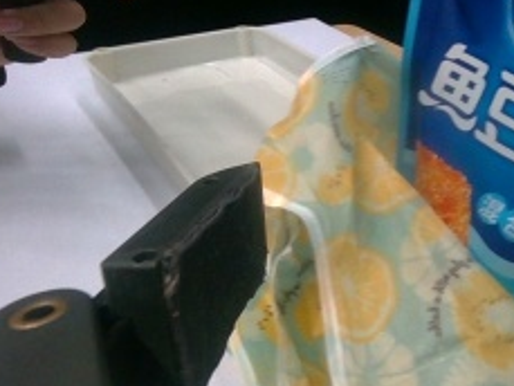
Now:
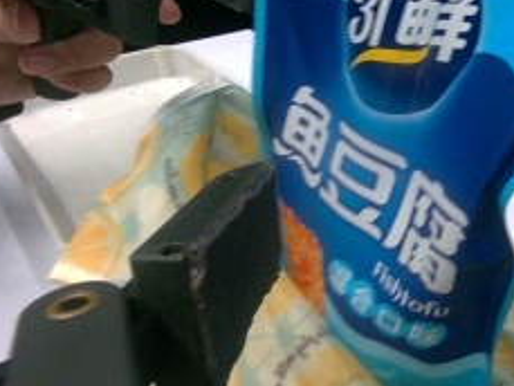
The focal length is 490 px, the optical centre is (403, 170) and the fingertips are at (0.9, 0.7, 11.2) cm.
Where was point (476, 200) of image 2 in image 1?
out of view
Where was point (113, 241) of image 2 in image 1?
[287, 169]
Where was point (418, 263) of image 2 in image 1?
out of view
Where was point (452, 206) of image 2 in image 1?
out of view
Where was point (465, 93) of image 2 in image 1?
out of view
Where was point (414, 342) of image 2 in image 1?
out of view
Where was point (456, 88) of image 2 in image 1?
out of view
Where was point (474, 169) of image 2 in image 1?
out of view
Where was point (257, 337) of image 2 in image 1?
[412, 259]
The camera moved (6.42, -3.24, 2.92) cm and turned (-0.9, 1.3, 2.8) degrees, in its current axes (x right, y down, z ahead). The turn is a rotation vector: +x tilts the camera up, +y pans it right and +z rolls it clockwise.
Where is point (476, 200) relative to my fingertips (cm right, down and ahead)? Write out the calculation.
Same point in image 1: out of view, so can't triangulate
Depth ≈ 15.0 cm
Right of the camera = (x − centre x) × depth ÷ focal length = (476 − 403) × 15.0 ÷ 490 = 2.2 cm
Down from the camera = (y − centre y) × depth ÷ focal length = (200 − 170) × 15.0 ÷ 490 = 0.9 cm
Offset = (right, down, depth) − fingertips = (2.2, 0.9, 15.0) − (0.9, 0.7, 11.2) = (1.3, 0.2, 3.8) cm
Between the fingers? no
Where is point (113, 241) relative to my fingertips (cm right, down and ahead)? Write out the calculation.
Same point in image 1: (287, 169)
Lens distortion: small
Without the rotation = (287, 169) rotated by (0.9, -1.3, -2.8) degrees = (275, 167)
Parallax in x = 275 − 113 = 162 px
Pixels from centre = 275 − 403 = -128 px
Depth = (focal length × move right − pixels from centre × move ahead) ÷ parallax = (490 × 6.42 − (-128) × 2.92) ÷ 162 = (3145.8 − (-373.76)) ÷ 162 = 3519.56 ÷ 162 = 21.7 cm
Right of the camera ≈ -13.0 cm
Down from the camera ≈ 3.2 cm
Offset = (right, down, depth) − fingertips = (-13.0, 3.2, 21.7) − (0.9, 0.7, 11.2) = (-13.9, 2.5, 10.5) cm
Between the fingers? no
